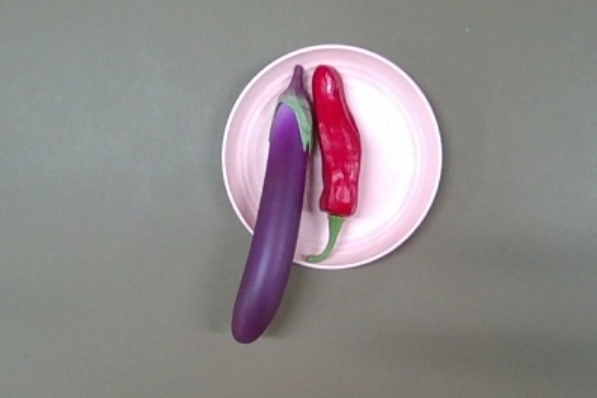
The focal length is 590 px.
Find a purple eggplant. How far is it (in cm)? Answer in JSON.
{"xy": [291, 127], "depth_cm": 50.8}
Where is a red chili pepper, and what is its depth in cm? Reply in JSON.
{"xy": [339, 137], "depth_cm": 51.2}
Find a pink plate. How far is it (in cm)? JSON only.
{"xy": [392, 112], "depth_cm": 53.5}
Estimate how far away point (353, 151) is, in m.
0.515
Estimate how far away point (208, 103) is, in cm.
54.8
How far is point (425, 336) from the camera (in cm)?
57.7
